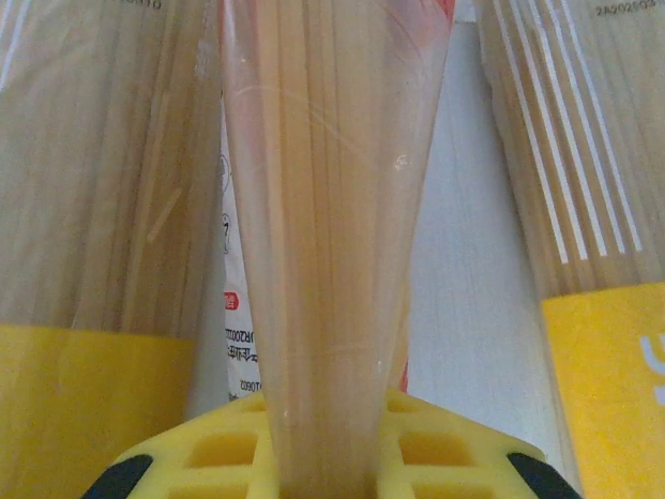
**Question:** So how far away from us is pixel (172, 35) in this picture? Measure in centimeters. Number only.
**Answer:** 13.3

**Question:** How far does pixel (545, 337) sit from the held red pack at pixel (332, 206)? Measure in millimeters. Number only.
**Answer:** 126

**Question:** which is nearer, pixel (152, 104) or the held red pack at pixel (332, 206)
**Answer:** held red pack at pixel (332, 206)

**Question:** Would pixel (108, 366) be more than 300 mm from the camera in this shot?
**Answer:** No.

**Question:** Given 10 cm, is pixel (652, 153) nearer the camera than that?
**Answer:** No.

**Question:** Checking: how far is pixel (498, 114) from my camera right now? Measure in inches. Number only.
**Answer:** 6.5

